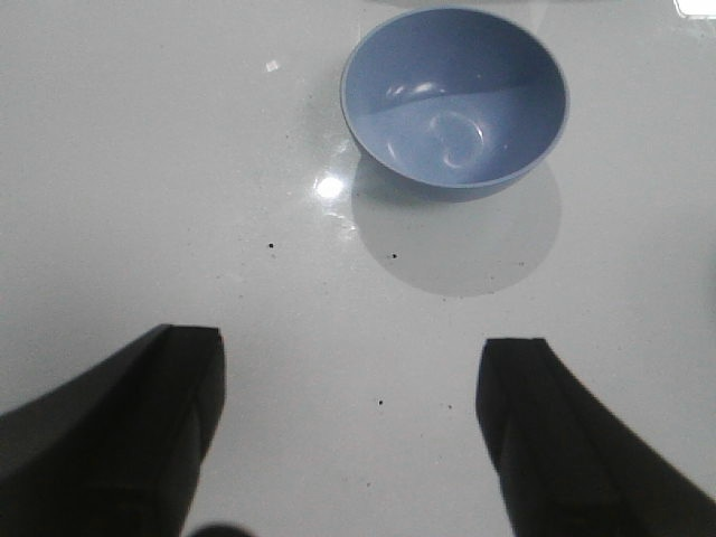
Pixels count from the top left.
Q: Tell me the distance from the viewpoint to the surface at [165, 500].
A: 7.7 centimeters
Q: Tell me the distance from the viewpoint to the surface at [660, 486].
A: 7.2 centimeters
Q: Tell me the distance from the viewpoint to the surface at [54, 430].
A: 7.4 centimeters
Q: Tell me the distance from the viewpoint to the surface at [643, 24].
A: 42.1 centimeters
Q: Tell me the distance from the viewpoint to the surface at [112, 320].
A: 32.8 centimeters
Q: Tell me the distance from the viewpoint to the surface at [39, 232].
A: 35.4 centimeters
